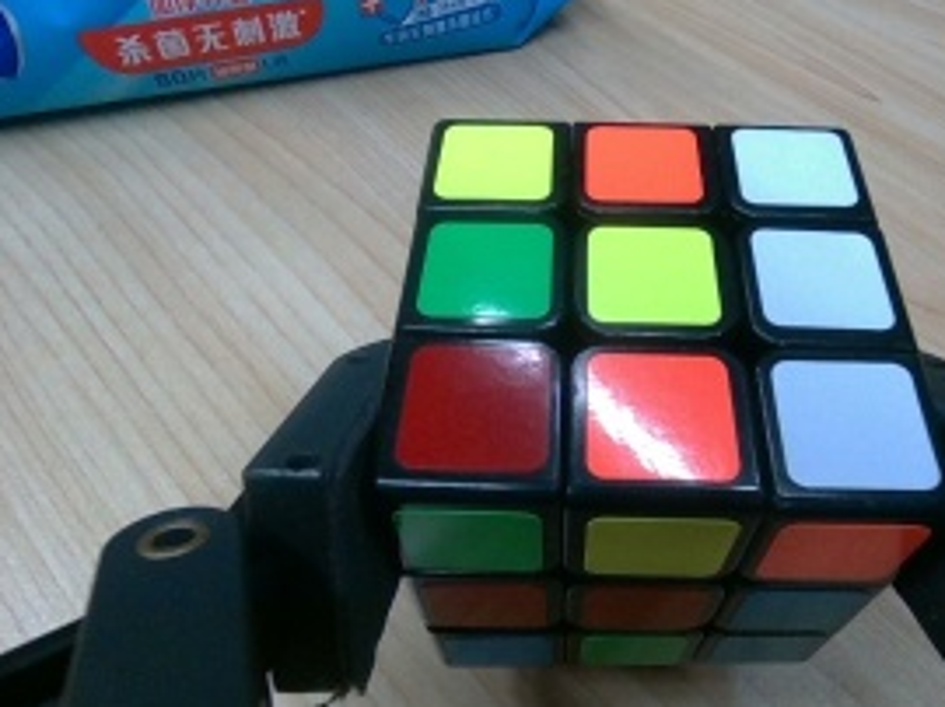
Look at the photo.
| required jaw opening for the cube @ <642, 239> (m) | 0.049 |
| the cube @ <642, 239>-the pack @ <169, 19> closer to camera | cube |
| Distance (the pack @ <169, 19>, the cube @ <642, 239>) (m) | 0.175 |
